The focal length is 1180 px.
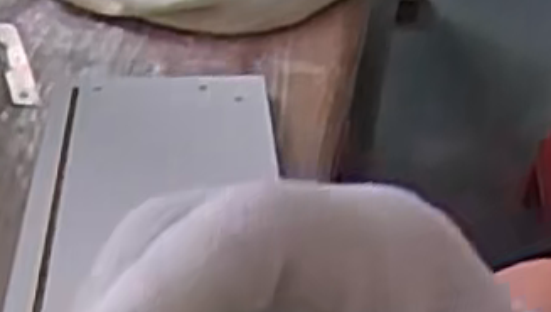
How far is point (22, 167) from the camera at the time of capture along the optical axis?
690mm

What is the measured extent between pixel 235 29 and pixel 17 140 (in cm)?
17.7

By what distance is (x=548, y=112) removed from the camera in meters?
2.59

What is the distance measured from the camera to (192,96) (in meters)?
0.73

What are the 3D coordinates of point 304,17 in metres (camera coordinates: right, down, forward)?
(0.019, -0.095, 0.815)

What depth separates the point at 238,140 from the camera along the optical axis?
73.4 centimetres

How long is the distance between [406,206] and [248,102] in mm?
480

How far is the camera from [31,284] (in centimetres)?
51.4

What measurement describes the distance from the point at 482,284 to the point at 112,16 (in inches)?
24.35

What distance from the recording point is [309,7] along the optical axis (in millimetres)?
818

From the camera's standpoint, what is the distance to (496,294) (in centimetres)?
24.7

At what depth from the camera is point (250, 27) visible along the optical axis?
813mm

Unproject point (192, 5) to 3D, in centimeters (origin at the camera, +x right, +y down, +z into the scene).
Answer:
(-5.6, -10.2, 80.0)

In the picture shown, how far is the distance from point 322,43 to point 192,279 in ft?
1.98

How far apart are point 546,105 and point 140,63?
1.93 meters

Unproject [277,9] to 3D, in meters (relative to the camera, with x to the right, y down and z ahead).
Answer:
(0.001, -0.100, 0.807)

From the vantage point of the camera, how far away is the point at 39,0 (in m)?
0.86

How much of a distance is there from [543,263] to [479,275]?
0.361 feet
